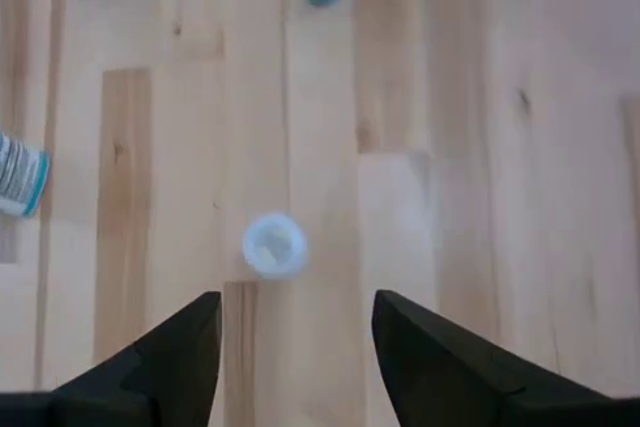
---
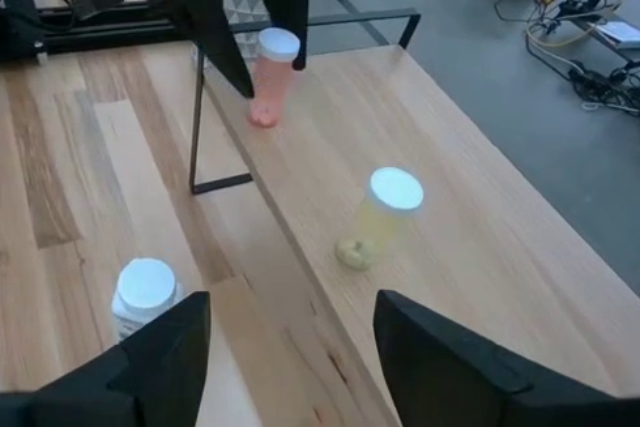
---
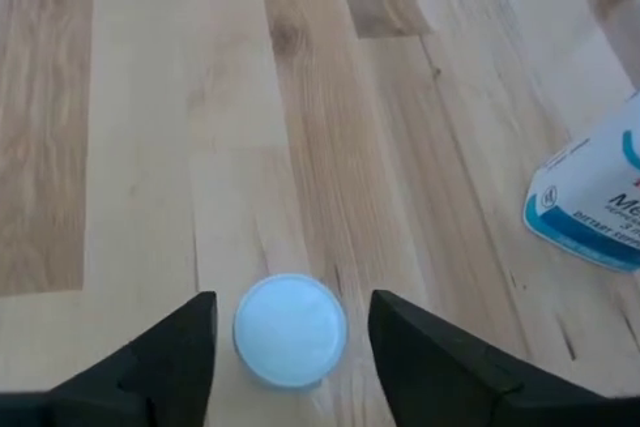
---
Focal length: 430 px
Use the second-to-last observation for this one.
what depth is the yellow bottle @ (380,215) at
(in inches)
8.4 inches
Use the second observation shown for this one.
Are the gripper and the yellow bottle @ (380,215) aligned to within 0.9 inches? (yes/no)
No
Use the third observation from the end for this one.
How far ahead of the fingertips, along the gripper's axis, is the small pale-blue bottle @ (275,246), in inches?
5.9 inches
